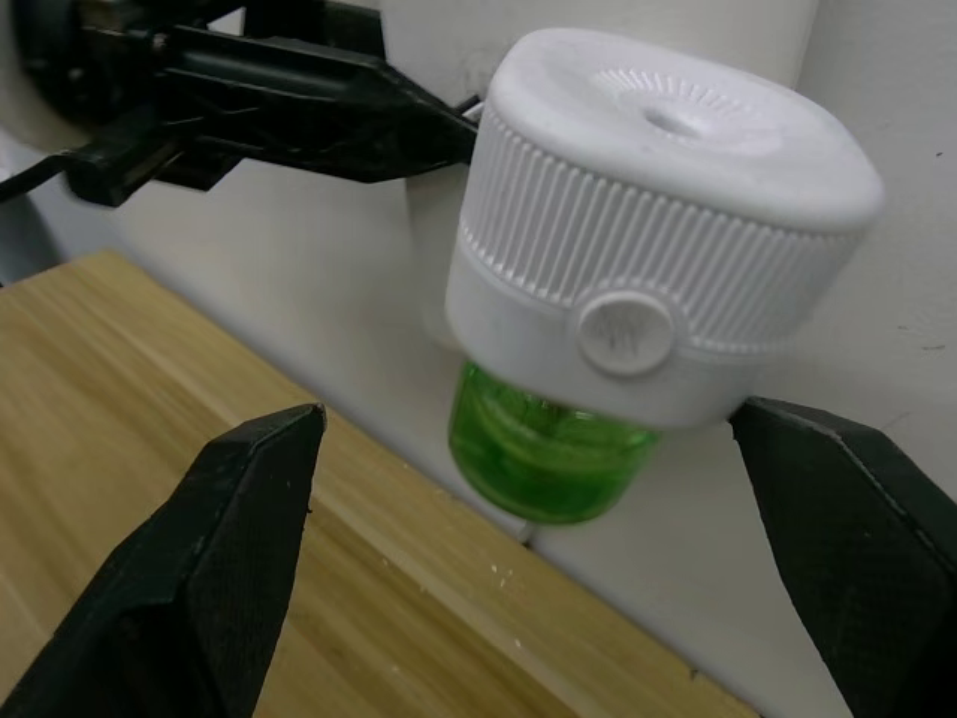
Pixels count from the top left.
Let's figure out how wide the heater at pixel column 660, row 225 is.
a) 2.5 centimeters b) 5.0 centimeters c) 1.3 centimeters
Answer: b)
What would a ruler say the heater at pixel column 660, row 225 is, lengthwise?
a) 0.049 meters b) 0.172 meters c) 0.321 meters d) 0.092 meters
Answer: d)
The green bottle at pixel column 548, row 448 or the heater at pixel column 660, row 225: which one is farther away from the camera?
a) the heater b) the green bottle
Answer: b)
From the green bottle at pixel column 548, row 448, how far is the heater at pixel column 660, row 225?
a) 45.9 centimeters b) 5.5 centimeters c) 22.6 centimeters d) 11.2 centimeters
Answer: b)
